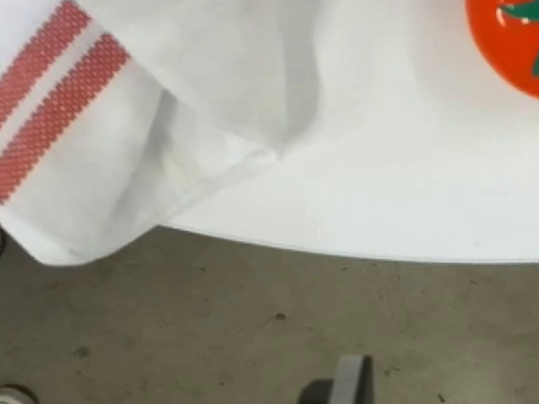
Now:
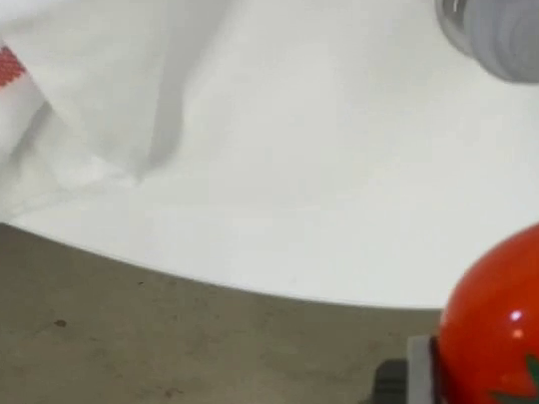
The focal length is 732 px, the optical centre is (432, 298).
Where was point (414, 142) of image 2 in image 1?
out of view
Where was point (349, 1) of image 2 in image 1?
out of view
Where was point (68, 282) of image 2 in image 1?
[280, 277]
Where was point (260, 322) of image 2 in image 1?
[462, 292]
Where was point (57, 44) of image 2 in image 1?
out of view
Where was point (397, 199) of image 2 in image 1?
out of view
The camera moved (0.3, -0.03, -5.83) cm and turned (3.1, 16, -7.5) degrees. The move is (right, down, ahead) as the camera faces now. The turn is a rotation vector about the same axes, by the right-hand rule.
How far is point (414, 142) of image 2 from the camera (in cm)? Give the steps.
Match in image 1: out of view, so can't triangulate
Depth by eye ≈ 31.5 cm
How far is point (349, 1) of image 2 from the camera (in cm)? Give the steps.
Match in image 1: out of view, so can't triangulate
Depth by eye ≈ 28.0 cm
